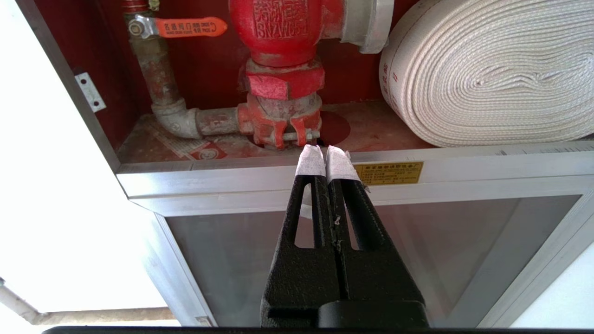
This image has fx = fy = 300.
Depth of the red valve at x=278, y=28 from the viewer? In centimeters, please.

about 28.8 cm

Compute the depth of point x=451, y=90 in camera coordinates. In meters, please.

about 0.332 m

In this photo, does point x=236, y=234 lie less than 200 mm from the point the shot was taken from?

no

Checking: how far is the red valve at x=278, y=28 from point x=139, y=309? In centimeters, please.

about 108.3 cm

